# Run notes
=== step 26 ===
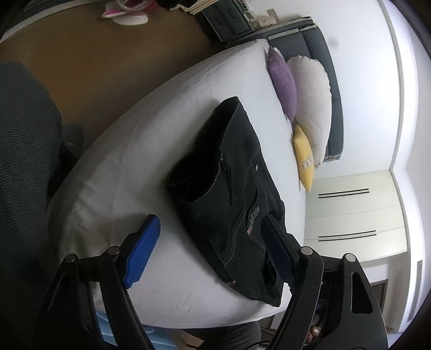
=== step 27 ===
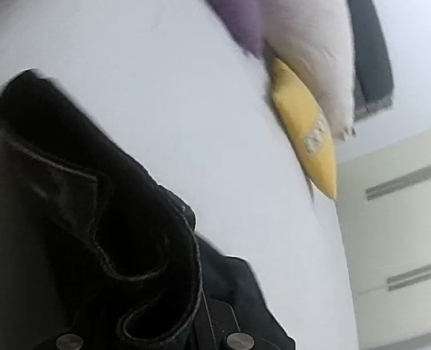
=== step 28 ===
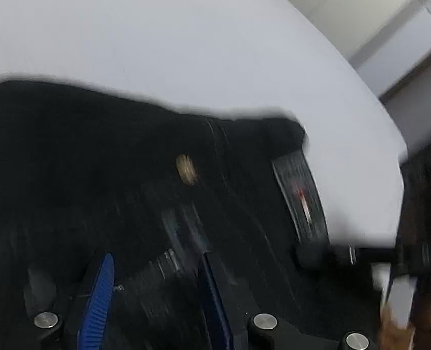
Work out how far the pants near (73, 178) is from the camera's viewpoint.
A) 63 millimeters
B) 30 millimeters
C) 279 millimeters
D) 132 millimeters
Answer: D
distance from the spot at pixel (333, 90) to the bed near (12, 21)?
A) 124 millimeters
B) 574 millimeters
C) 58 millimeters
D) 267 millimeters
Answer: B
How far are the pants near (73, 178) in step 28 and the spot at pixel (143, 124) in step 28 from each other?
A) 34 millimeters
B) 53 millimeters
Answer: B
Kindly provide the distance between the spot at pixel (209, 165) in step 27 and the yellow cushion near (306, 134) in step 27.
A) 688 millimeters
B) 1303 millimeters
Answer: A
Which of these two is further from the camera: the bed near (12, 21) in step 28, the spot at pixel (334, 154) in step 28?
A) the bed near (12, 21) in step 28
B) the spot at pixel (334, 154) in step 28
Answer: B
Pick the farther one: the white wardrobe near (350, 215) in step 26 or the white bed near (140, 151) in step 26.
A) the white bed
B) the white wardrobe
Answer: B
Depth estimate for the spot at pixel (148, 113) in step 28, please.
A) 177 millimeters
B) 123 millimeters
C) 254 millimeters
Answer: A
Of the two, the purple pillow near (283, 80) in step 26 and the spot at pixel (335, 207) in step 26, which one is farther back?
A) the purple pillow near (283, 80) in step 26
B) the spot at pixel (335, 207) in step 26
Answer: B
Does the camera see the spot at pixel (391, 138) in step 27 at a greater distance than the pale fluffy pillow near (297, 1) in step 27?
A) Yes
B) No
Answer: A
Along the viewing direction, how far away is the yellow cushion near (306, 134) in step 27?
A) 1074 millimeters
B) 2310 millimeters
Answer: A
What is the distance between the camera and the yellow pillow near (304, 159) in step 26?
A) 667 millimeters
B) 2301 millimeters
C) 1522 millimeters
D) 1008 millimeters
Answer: D
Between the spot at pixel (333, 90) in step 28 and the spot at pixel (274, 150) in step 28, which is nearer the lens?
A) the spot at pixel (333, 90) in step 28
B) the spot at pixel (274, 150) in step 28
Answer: B
